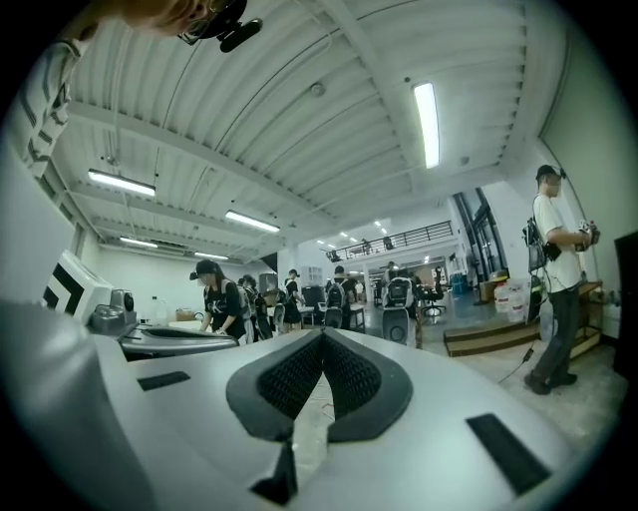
- I'm wondering how far the spot at (206, 183) is from the spot at (346, 174). I need it in feet.
= 7.1
- which is nearer, the spot at (227, 168) or the spot at (206, 183)
= spot at (227, 168)
- Tell me the distance from the viewpoint to the spot at (292, 184). I need it in feet.
= 7.4
- What's the depth to the spot at (248, 220), in feet?
= 8.5
- Which is closer to where the photo was taken from, the spot at (320, 307) or the spot at (346, 174)?
= spot at (346, 174)
- Give the depth of the spot at (407, 126) relative to the camera. I need it in feet.
= 4.2
- distance the spot at (227, 168) and the spot at (292, 184)
I need it in feet.
= 3.3
